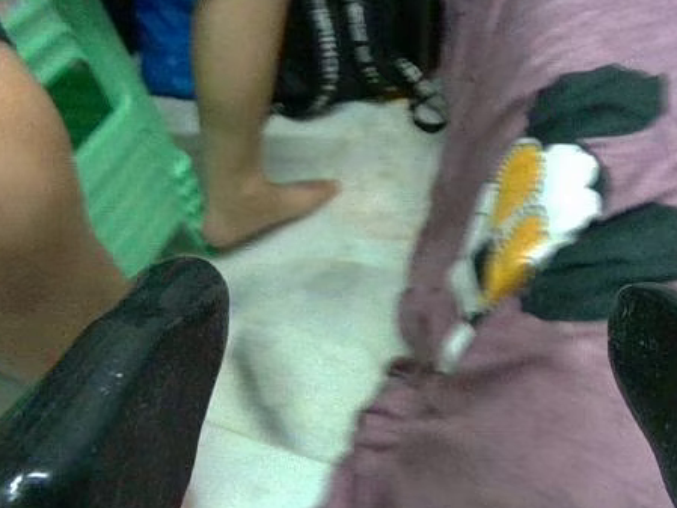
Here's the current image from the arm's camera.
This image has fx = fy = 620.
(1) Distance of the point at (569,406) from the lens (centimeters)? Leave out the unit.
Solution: 24.7
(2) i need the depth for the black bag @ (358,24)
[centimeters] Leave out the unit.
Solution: 107.3
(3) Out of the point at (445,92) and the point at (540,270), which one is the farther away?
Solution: point at (445,92)
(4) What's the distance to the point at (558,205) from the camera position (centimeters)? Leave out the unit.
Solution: 35.6
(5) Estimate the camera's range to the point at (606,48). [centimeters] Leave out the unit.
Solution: 45.0
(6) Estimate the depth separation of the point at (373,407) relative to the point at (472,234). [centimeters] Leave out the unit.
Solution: 17.9
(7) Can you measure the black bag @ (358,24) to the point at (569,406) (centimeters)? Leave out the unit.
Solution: 94.9
